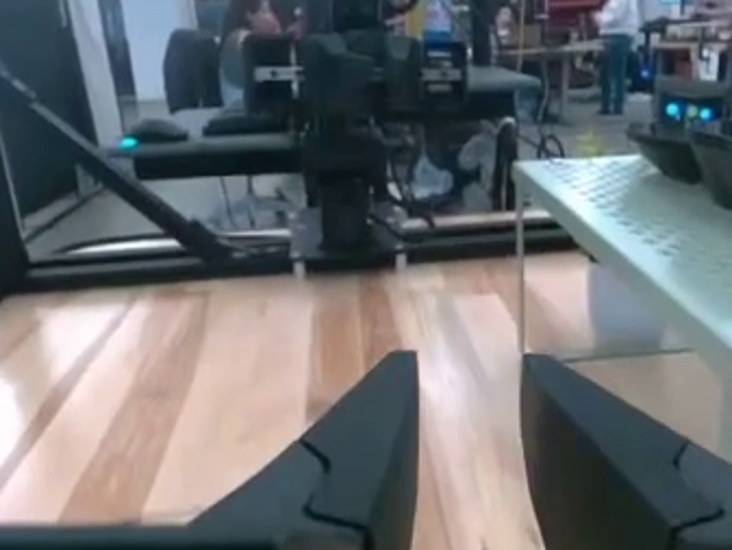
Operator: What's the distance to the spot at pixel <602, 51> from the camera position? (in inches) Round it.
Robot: 139
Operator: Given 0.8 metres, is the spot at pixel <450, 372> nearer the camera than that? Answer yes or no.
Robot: yes
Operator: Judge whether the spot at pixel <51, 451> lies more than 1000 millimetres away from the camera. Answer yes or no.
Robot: no
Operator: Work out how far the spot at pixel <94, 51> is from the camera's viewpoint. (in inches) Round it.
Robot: 128
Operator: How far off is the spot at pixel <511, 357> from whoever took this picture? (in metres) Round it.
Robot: 0.54
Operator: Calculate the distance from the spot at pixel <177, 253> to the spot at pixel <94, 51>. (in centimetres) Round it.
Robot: 284
